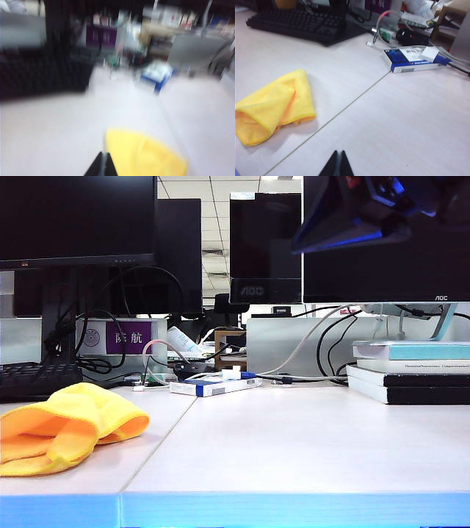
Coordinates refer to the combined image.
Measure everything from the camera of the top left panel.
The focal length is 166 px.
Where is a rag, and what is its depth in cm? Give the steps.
Position in the image: (143, 155)
Endpoints: (108, 152), (173, 152)
Apparent size = 173 - 108 = 65 px
Actual size ~ 12.6 cm
Distance = focal length * actual size / apparent size = 166 * 12.6 / 65 = 32.2 cm
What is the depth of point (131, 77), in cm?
62.5
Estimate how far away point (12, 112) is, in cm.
39.6
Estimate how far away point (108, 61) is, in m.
0.67
